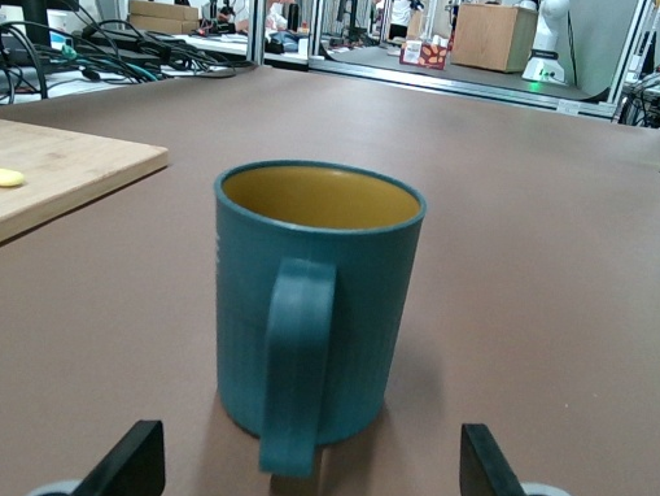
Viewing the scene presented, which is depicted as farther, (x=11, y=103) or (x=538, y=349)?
(x=11, y=103)

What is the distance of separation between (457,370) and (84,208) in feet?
0.984

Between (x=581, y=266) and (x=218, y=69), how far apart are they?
3.664ft

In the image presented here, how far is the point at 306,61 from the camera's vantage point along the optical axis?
2025 millimetres

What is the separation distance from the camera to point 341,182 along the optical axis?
0.226 metres

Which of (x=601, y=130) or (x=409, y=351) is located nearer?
(x=409, y=351)

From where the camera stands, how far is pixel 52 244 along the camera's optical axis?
1.080 feet

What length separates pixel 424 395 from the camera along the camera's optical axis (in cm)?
23.5

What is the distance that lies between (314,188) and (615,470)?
0.174m

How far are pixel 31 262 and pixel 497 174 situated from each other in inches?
20.86

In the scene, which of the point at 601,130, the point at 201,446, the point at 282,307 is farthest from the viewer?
the point at 601,130

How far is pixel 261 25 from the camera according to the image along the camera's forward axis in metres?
1.421

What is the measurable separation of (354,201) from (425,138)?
0.611 m

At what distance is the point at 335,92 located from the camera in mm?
1149

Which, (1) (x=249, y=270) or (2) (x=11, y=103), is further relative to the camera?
(2) (x=11, y=103)

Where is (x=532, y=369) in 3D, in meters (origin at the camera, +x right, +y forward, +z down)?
(0.107, 0.262, 0.064)

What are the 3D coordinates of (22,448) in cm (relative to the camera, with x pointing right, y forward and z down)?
(-11.1, 18.4, 7.2)

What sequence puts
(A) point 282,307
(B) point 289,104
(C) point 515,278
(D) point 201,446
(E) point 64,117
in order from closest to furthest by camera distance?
(A) point 282,307 < (D) point 201,446 < (C) point 515,278 < (E) point 64,117 < (B) point 289,104

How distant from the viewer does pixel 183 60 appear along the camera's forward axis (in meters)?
1.266

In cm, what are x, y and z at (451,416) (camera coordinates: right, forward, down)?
(5.5, 22.4, 7.5)

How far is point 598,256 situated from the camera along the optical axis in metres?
0.422

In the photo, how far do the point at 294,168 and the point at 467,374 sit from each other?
0.133 meters

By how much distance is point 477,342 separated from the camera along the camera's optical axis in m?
0.280
